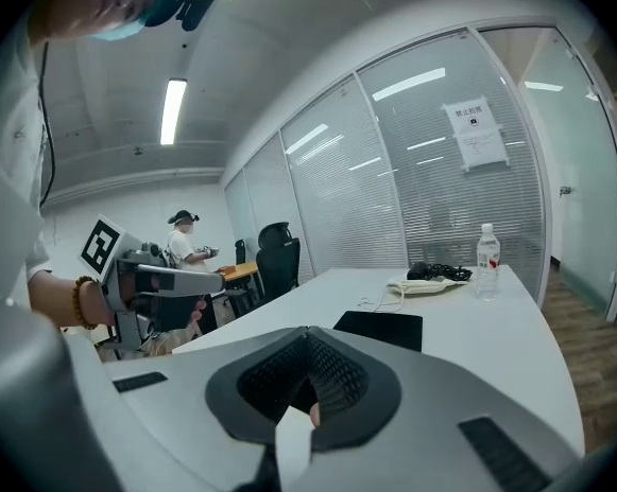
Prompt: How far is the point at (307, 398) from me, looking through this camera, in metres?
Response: About 0.232 metres

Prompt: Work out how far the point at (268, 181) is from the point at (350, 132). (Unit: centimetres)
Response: About 133.1 centimetres

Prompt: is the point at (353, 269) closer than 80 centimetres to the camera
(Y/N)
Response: N

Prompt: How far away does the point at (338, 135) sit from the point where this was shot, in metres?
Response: About 1.329 metres

